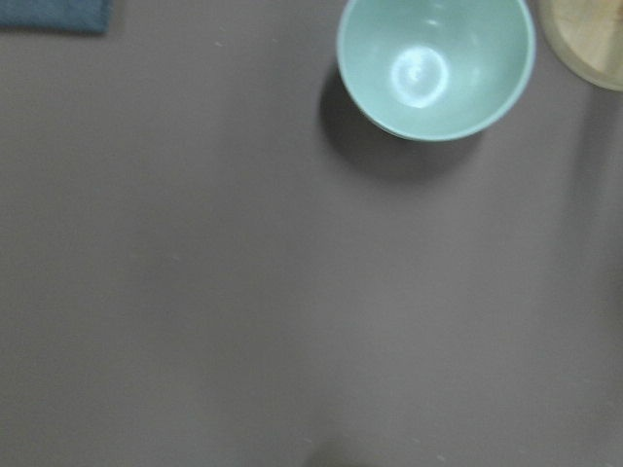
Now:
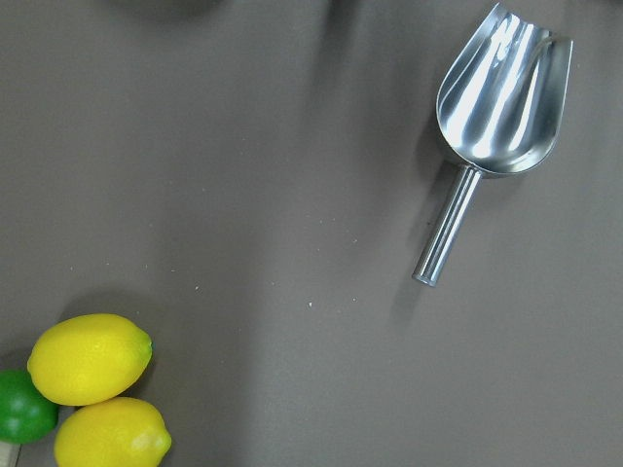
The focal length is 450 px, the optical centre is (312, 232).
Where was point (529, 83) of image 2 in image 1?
out of view
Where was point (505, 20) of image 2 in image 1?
out of view
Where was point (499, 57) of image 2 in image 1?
out of view
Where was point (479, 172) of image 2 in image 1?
out of view
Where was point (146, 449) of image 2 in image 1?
out of view
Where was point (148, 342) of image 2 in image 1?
out of view
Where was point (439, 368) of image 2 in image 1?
out of view
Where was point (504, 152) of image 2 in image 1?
out of view
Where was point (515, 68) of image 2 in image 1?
out of view
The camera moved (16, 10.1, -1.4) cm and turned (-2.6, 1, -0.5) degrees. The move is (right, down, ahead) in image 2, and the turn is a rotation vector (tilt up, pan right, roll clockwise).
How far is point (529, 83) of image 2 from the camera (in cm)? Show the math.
In image 1: out of view, so can't triangulate
Depth by eye ≈ 35.2 cm
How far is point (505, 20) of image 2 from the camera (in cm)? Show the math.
In image 1: out of view, so can't triangulate
Depth by eye ≈ 35.4 cm
